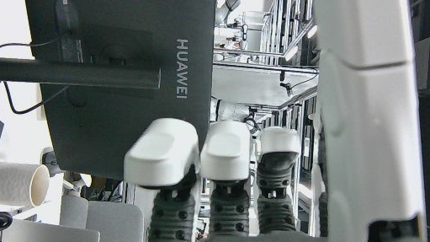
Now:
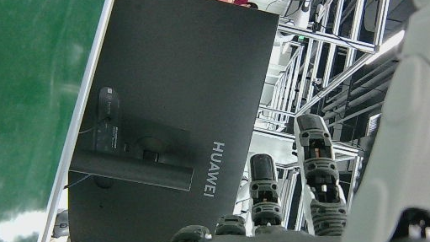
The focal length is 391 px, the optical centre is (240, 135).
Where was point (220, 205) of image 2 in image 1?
[195, 105]
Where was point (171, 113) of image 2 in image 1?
[129, 15]
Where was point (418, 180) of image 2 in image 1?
moved
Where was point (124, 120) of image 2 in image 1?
[85, 31]
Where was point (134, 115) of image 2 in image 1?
[93, 23]
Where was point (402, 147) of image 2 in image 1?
moved
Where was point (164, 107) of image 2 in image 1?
[121, 10]
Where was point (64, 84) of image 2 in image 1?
out of view
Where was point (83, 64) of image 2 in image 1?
out of view
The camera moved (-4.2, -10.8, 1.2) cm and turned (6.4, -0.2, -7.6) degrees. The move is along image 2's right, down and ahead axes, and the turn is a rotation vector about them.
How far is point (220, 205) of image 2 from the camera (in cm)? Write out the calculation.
In image 1: (195, 105)
Lens distortion: small
Without the rotation = (195, 105) rotated by (-6.4, 0.2, 7.6) degrees = (198, 143)
Disparity in y = 143 - 205 = -62 px
Pixels from centre = 143 - 135 = 8 px
Depth = (focal length × move down - pixels from centre × move ahead) / disparity = (391 × (-10.8) - 8 × 1.2) / (-62) = (-4222.8 - 9.6) / (-62) = -4232.4 / (-62) = 68.3 cm
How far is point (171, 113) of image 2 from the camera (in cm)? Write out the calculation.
In image 1: (129, 15)
Lens distortion: small
Without the rotation = (129, 15) rotated by (-6.4, 0.2, 7.6) degrees = (147, 48)
Disparity in y = 48 - 113 = -65 px
Pixels from centre = 48 - 135 = -87 px
Depth = (focal length × move down - pixels from centre × move ahead) / disparity = (391 × (-10.8) - (-87) × 1.2) / (-65) = (-4222.8 - (-104.4)) / (-65) = -4118.4 / (-65) = 63.4 cm
